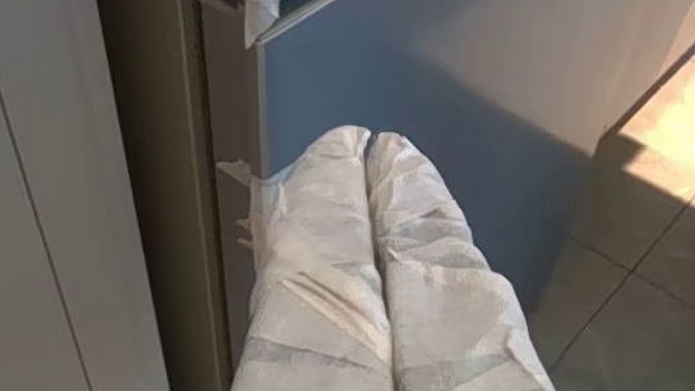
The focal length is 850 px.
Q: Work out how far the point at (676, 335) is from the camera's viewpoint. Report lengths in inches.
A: 50.3 inches.
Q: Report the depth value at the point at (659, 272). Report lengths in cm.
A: 136.1 centimeters.
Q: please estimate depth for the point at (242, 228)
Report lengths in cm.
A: 53.9 centimeters.
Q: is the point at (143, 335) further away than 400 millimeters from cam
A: Yes.
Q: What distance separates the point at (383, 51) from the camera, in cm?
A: 52.8 centimeters.
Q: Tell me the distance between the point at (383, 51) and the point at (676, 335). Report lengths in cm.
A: 92.1 centimeters.
